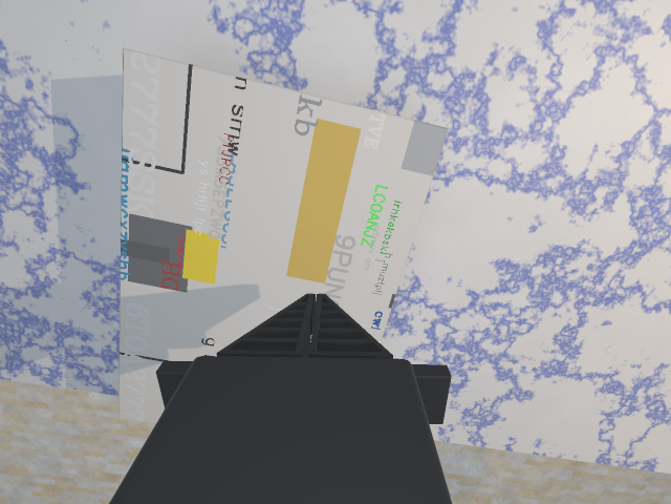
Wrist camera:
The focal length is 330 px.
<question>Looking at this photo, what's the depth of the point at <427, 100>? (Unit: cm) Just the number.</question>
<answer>22.2</answer>
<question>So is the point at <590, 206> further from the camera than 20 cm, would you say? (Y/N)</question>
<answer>Y</answer>
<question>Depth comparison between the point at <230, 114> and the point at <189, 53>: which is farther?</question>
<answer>point at <189, 53></answer>
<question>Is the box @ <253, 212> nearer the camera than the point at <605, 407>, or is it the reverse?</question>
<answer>box @ <253, 212></answer>
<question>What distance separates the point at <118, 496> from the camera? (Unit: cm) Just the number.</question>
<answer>6.3</answer>
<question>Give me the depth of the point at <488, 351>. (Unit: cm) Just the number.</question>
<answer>28.8</answer>
